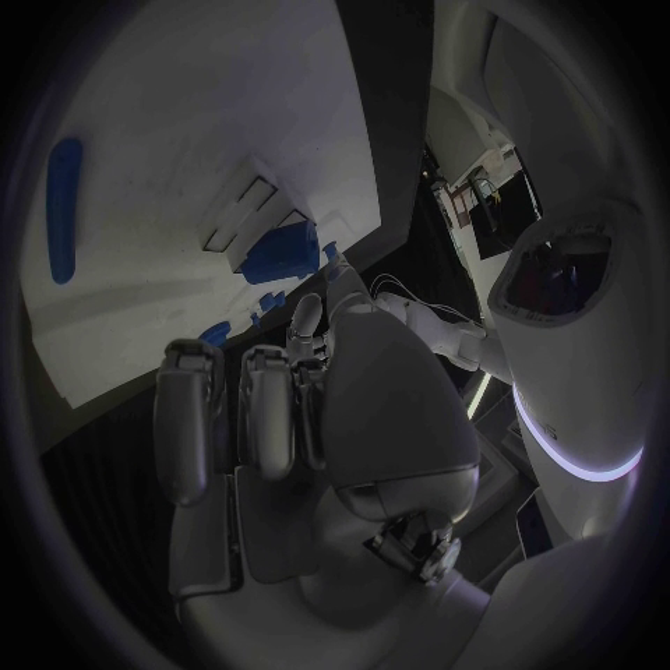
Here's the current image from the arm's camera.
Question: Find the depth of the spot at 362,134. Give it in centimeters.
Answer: 10.3 cm

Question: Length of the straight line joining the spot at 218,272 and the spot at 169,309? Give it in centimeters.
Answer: 5.3 cm

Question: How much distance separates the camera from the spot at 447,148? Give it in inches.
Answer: 33.5 in

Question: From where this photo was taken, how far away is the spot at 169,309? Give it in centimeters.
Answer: 12.3 cm

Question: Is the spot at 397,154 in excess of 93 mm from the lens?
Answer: yes

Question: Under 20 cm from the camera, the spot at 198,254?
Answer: yes

